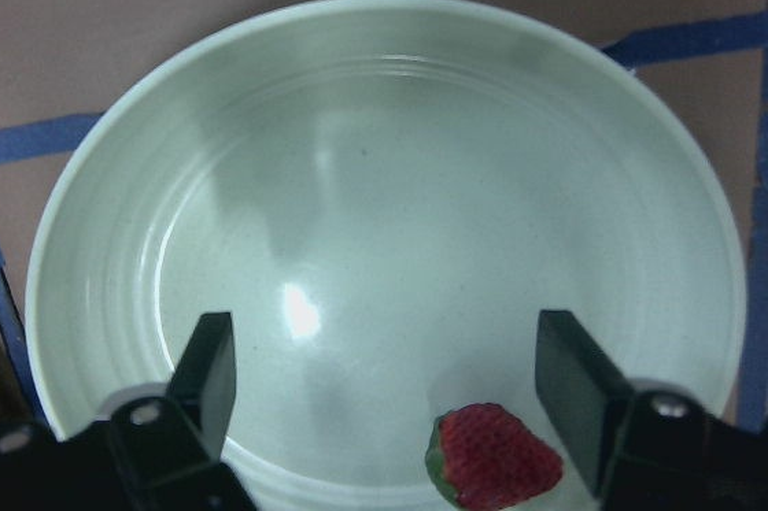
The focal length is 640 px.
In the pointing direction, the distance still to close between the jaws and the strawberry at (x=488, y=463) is 2.2 centimeters.
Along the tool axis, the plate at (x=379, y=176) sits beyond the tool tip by 3.1 centimeters.
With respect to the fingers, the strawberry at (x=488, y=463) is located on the right.
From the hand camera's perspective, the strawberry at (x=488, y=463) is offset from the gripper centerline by 5.1 centimeters down.
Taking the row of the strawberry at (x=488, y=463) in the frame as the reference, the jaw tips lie above it.
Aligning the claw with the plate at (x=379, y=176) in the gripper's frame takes 0.1 centimeters left and 3.4 centimeters up.
